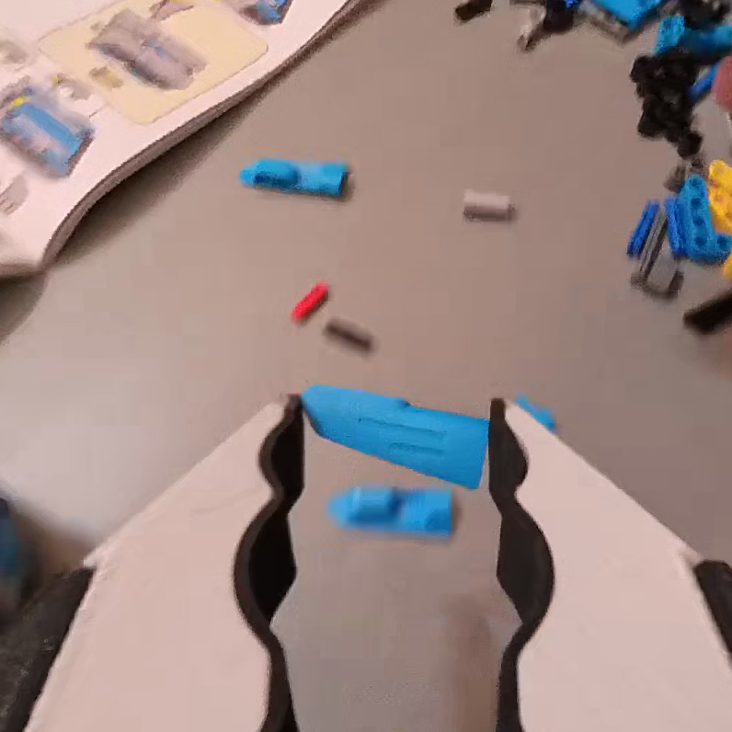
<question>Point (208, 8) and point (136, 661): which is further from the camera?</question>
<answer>Point (208, 8)</answer>
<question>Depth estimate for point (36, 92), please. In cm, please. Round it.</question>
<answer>29 centimeters</answer>
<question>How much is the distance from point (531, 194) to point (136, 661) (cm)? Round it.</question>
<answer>25 centimeters</answer>
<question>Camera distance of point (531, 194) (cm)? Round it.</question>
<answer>29 centimeters</answer>
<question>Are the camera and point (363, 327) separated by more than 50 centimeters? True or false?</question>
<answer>False</answer>
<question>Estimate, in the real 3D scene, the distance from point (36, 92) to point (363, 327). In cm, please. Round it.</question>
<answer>15 centimeters</answer>
